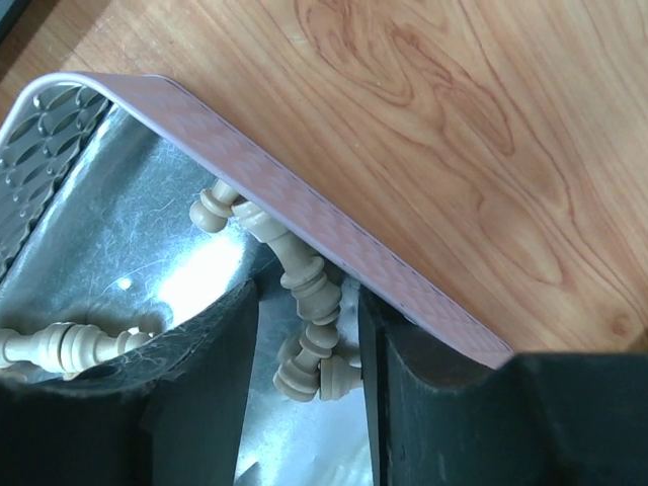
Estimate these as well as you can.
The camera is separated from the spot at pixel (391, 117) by 5 inches.
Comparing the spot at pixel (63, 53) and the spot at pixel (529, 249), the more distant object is the spot at pixel (529, 249).
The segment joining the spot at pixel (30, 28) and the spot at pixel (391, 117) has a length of 4 inches.
